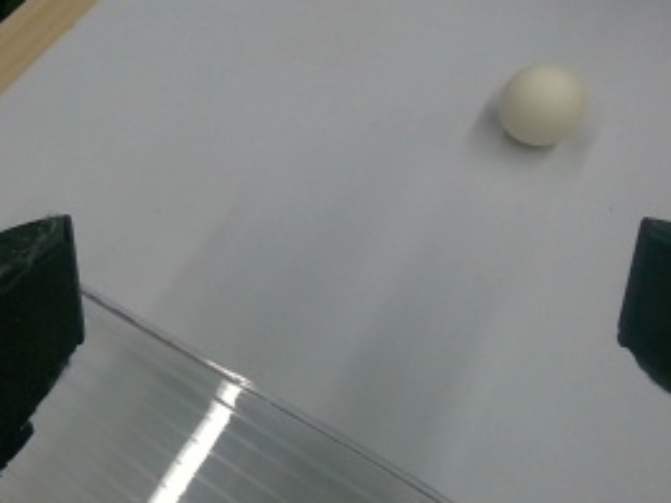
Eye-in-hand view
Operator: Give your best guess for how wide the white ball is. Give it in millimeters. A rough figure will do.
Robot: About 38 millimetres across.
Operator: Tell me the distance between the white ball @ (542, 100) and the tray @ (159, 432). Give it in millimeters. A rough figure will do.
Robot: Roughly 231 millimetres in a straight line.
